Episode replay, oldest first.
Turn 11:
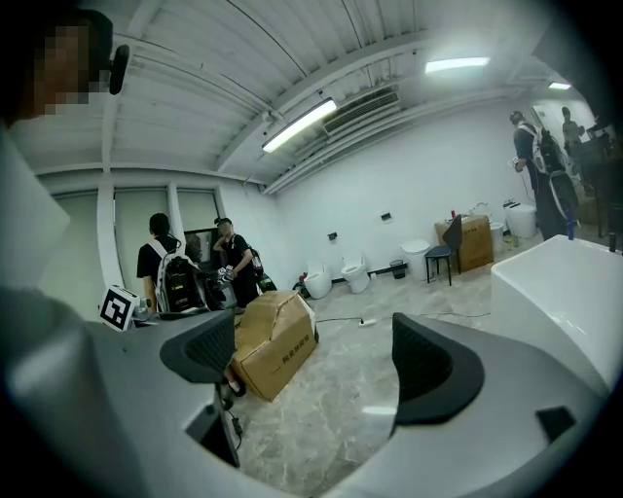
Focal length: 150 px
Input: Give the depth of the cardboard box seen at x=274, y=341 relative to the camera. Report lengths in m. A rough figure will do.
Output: 1.0
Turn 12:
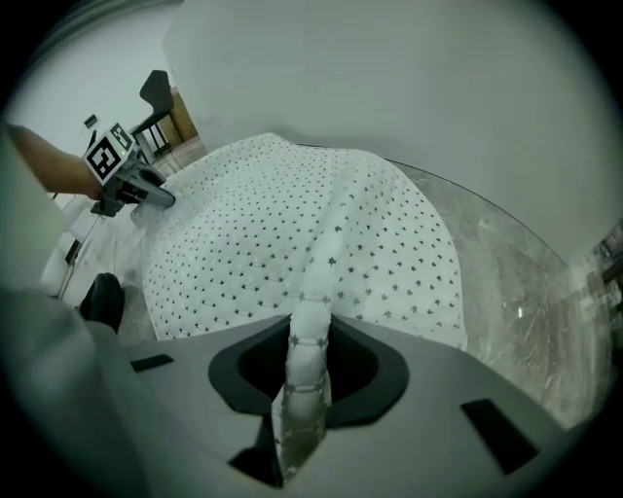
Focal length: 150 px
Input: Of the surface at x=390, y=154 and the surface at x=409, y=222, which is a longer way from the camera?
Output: surface at x=390, y=154
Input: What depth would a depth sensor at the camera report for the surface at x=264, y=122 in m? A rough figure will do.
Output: 0.3
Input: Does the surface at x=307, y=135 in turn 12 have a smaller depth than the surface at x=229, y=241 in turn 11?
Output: yes
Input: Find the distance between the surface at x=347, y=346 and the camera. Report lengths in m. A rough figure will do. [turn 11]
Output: 1.2
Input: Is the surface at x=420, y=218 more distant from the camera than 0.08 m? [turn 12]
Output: yes
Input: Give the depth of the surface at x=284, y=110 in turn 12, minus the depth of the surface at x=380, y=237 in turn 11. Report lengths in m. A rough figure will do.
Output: -2.3
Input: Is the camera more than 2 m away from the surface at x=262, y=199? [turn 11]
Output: yes
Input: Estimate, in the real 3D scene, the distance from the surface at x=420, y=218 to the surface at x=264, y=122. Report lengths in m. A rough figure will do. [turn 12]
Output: 0.4
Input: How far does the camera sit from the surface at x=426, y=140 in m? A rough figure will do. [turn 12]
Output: 0.2
